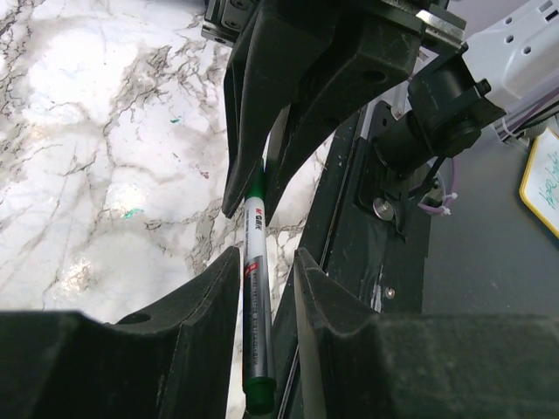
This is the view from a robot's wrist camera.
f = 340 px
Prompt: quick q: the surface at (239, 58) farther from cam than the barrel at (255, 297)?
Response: Yes.

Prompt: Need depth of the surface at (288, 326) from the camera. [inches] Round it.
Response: The surface at (288, 326) has a depth from the camera of 11in.

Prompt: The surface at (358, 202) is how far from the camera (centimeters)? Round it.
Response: The camera is separated from the surface at (358, 202) by 39cm.

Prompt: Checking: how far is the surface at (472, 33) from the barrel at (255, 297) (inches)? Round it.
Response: The 3D distance between the surface at (472, 33) and the barrel at (255, 297) comes to 26in.

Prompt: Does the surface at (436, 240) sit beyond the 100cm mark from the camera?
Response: No.

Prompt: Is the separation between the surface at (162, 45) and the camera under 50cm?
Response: Yes.

